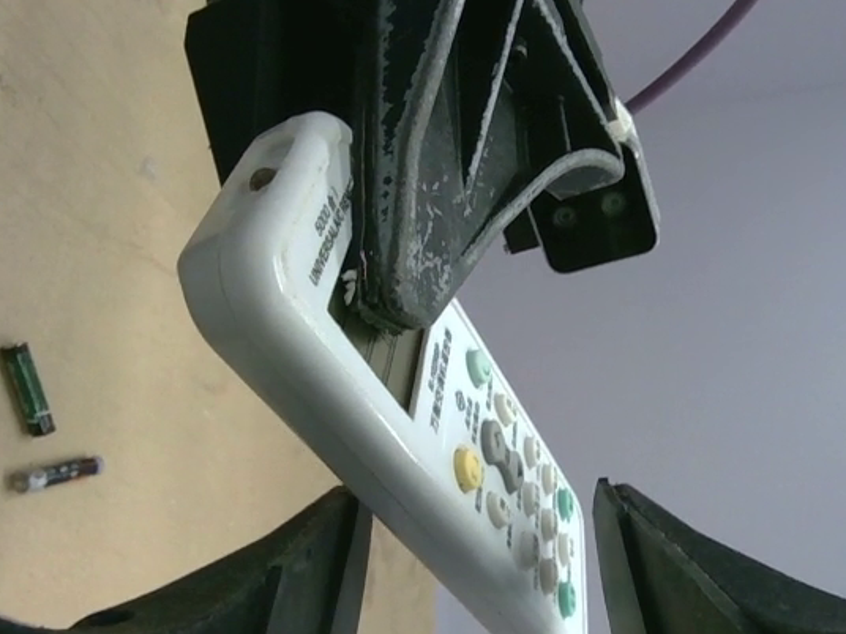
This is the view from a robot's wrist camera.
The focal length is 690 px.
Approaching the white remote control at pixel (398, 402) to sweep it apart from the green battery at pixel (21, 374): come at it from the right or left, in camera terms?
left
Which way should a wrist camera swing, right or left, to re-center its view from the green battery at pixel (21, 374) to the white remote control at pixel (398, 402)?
right
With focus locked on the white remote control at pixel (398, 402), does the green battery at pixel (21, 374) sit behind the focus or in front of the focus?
behind the focus
